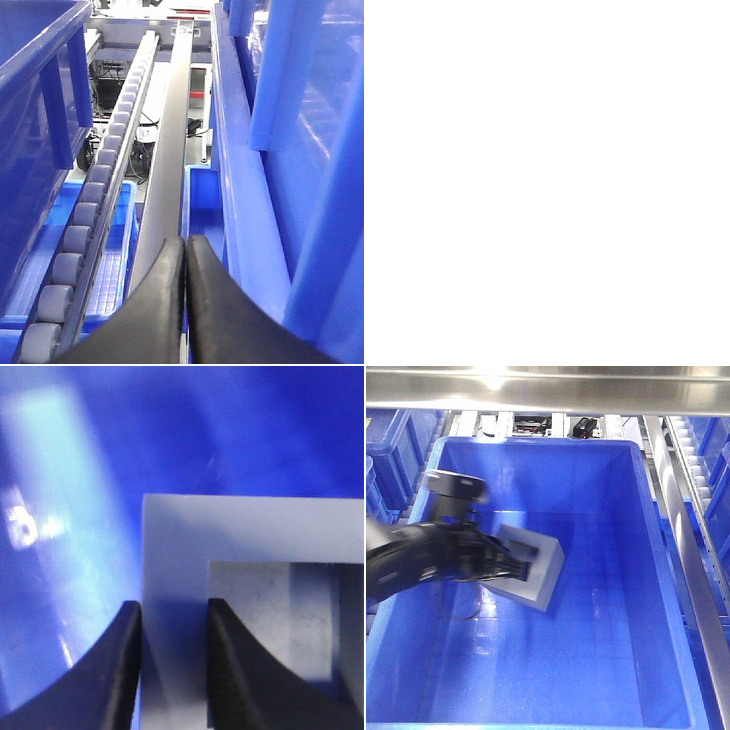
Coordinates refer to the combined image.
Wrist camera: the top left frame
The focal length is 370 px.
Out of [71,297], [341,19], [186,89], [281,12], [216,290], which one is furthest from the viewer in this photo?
[186,89]

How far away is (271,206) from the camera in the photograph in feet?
0.557

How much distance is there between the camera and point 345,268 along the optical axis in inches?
3.51

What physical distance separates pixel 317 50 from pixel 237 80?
16.8 centimetres

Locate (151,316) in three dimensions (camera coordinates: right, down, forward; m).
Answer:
(-0.006, 0.026, 0.074)

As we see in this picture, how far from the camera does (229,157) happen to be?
0.209m

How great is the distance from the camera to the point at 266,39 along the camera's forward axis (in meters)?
0.173

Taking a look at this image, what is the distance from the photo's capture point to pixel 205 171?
102.6cm

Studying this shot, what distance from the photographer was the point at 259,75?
0.184m

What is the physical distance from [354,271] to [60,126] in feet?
1.201

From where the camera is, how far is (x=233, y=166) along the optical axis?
200 mm

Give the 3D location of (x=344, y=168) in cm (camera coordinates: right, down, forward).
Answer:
(3.3, -0.3, 7.5)

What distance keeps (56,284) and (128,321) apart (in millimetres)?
285

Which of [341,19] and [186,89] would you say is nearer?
[341,19]

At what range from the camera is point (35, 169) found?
351 millimetres

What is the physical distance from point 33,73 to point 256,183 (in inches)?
7.75

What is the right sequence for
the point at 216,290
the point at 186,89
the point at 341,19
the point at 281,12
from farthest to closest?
the point at 186,89, the point at 281,12, the point at 341,19, the point at 216,290

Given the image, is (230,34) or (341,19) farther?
(230,34)

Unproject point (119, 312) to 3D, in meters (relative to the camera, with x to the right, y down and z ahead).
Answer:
(-0.012, 0.026, 0.076)

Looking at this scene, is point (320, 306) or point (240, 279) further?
point (240, 279)

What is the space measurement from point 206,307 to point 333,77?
114 mm

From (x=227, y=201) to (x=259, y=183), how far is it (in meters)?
0.020

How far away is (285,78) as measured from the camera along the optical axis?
0.565 ft
